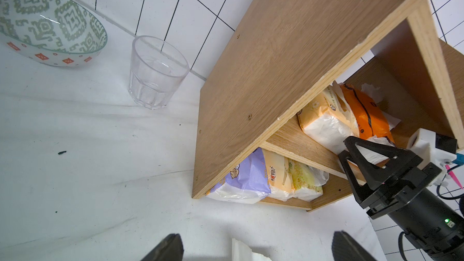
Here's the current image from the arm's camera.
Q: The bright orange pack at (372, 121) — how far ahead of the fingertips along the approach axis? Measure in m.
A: 0.23 meters
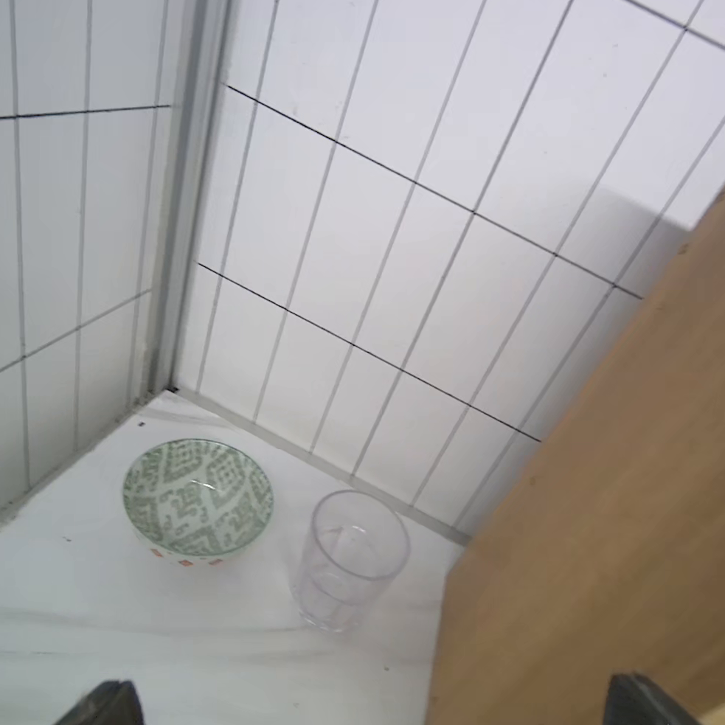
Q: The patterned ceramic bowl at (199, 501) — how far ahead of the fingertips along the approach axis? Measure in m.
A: 0.31 meters
